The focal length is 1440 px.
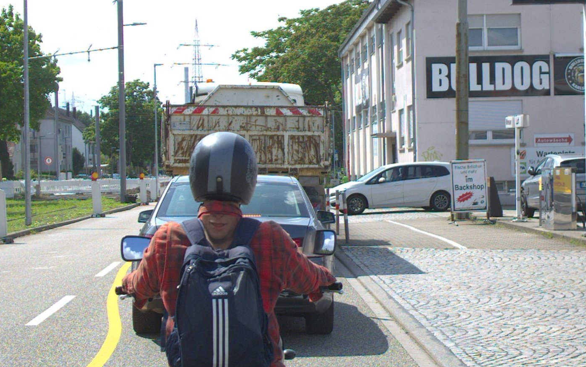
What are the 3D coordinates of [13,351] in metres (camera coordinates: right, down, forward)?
(-2.38, 1.41, 12.24)

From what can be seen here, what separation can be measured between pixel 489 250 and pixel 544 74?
2657cm

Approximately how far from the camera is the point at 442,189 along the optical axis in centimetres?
4648

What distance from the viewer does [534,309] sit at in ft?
48.8

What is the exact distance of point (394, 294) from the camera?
683 inches

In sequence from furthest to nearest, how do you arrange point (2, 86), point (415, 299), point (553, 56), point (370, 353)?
point (2, 86), point (553, 56), point (415, 299), point (370, 353)

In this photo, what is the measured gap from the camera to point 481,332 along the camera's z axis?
13404 mm

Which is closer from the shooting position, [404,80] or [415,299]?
[415,299]

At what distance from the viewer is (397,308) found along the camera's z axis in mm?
15909

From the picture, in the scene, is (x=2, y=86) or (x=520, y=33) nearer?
(x=520, y=33)

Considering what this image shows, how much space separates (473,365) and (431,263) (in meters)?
11.0

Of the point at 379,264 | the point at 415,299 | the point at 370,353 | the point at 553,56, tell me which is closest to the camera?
the point at 370,353

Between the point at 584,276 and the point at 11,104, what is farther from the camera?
the point at 11,104

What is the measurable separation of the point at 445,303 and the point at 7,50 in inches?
2479

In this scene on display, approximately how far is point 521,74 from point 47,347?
128 ft

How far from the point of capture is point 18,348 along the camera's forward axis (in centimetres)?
1233

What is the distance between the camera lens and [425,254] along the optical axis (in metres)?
24.2

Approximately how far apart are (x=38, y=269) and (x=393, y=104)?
142 ft

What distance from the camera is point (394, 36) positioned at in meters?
63.9

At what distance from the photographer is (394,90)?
63.5m

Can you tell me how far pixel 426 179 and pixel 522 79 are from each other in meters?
5.88

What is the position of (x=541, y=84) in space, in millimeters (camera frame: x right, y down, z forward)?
(8517, -3371, 49692)

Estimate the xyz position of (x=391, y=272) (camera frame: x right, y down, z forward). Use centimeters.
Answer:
(141, 126, 2068)
